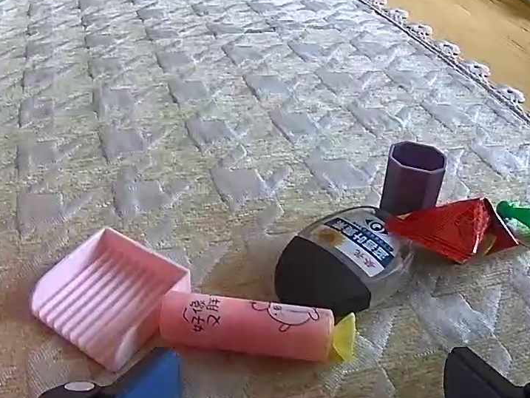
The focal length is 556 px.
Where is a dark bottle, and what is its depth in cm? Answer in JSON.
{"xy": [329, 268], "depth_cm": 18.3}
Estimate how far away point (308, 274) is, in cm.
18.3
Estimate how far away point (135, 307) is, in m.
0.177
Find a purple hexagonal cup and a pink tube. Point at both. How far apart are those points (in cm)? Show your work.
Purple hexagonal cup: pixel (416, 176), depth ≈ 19.5 cm
Pink tube: pixel (245, 324), depth ≈ 16.2 cm
Offset in the image plane ≈ 7.4 cm
Depth offset = 19.5 - 16.2 = 3.3 cm
Distance = sqrt(offset in the image plane^2 + depth offset^2) = sqrt(7.4^2 + 3.3^2) = 8.1 cm
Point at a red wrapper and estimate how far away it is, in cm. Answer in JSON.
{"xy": [455, 226], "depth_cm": 19.2}
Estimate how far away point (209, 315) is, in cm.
16.2
